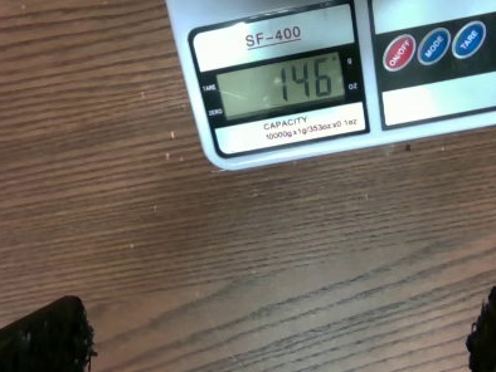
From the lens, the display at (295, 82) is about 17.3 cm away.
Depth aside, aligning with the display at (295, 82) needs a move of 0.3 cm right and 3.2 cm up.
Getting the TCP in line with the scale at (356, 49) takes 2.8 cm right and 4.5 cm up.
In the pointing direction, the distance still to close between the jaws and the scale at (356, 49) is 10.4 cm.
